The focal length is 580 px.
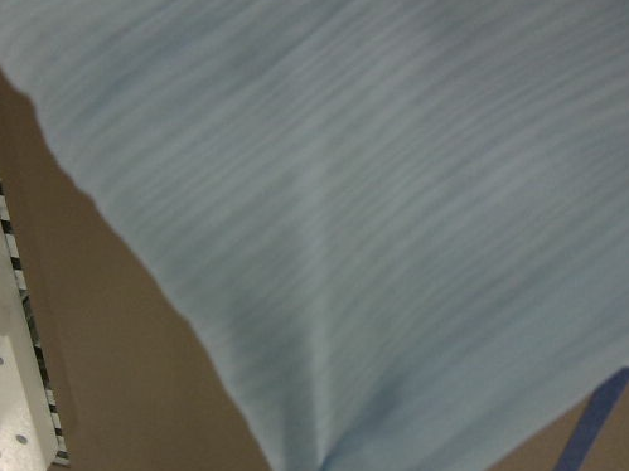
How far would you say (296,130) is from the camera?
19.4 centimetres

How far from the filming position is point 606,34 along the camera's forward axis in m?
0.179

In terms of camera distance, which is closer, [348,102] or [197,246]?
[348,102]

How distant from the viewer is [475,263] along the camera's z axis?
0.670 feet

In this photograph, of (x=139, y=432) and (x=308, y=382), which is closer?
(x=308, y=382)

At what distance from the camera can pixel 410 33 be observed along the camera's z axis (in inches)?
7.19

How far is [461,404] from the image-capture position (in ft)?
0.689

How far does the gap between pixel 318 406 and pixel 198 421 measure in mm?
103

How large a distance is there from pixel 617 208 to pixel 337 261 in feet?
0.307

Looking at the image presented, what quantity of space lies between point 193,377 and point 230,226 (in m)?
0.102

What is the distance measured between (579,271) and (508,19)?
86 mm

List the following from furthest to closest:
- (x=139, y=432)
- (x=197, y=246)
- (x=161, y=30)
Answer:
(x=139, y=432), (x=197, y=246), (x=161, y=30)

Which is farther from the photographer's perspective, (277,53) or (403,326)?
(403,326)

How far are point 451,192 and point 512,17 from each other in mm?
56

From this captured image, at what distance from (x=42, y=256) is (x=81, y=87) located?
0.087 metres

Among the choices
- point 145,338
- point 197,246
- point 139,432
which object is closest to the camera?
point 197,246

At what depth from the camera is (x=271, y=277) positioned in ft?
0.687

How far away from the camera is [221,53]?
188 millimetres

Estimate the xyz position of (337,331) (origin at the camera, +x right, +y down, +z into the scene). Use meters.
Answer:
(0.008, 0.035, 0.211)

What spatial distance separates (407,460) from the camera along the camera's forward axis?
0.668 feet

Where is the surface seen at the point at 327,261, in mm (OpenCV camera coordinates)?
(4, 9, 206)

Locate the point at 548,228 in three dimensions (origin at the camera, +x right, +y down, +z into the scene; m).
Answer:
(0.079, -0.002, 0.201)

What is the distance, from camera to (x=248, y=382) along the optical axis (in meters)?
0.225
